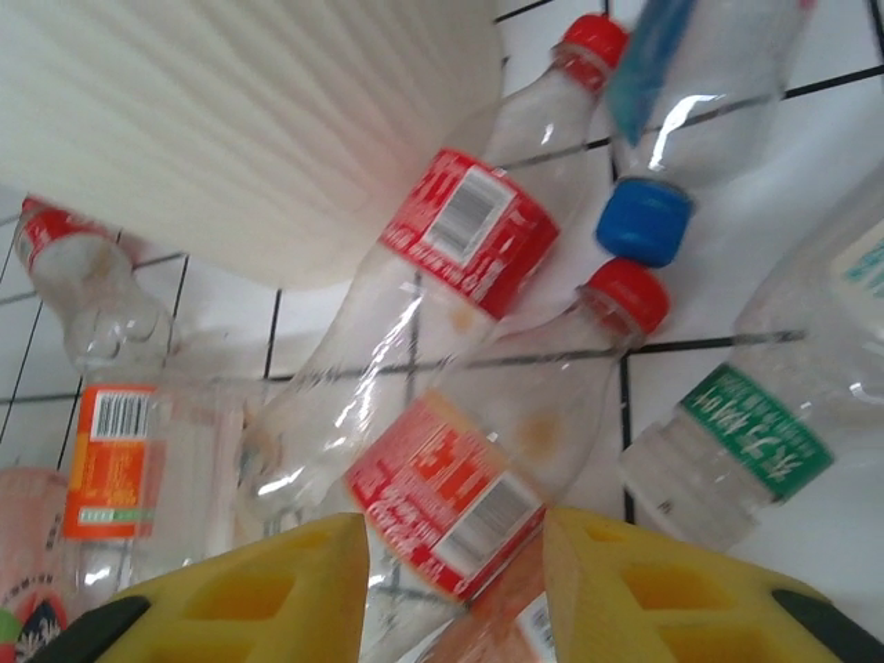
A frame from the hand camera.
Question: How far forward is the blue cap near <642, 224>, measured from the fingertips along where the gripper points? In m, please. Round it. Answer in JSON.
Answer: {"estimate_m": 0.12}

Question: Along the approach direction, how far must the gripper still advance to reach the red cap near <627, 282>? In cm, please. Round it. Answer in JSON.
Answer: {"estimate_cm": 11}

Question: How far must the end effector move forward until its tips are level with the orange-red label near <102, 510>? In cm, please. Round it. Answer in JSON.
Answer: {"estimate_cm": 13}

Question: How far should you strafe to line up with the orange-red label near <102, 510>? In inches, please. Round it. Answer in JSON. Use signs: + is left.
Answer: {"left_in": 7}

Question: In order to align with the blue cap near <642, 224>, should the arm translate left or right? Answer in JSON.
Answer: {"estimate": "right"}

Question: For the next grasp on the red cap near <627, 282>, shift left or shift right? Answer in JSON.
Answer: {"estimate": "right"}

